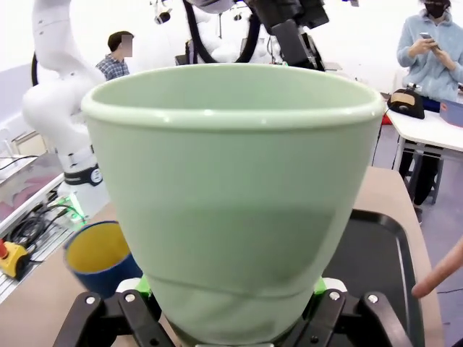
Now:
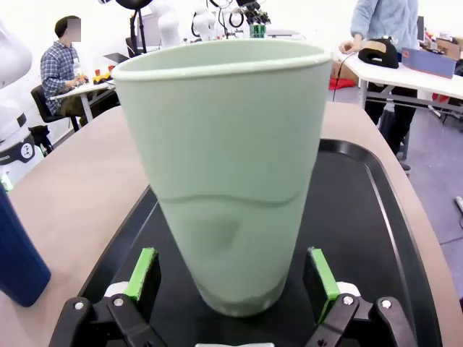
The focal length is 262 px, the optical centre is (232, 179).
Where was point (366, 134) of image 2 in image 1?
[401, 206]
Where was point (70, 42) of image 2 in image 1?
[123, 57]
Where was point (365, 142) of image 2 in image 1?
[399, 213]
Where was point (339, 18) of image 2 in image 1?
[382, 54]
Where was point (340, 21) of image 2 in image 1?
[382, 57]
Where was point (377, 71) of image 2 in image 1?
[416, 127]
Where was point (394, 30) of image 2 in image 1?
[435, 82]
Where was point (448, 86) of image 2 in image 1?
out of view
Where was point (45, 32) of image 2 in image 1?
[97, 42]
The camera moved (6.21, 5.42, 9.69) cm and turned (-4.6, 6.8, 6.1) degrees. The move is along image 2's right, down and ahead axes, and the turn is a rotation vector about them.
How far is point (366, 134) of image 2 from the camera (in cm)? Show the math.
Same point in image 1: (401, 206)
Lens distortion: too large to triangulate
Depth by eye: about 38.5 cm
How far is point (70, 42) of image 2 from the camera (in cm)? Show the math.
Same point in image 1: (123, 57)
Lens distortion: too large to triangulate
Depth by eye: about 188.0 cm
